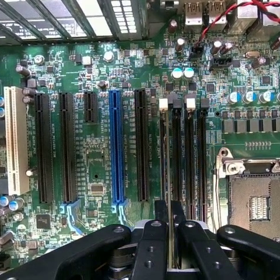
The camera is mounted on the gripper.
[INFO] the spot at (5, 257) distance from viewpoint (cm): 19.8
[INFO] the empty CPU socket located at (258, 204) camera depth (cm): 18.4
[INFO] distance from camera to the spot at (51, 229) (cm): 19.8
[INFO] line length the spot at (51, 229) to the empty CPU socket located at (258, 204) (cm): 17.6
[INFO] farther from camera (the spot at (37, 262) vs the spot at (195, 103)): spot at (195, 103)
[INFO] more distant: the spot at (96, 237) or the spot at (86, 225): spot at (86, 225)
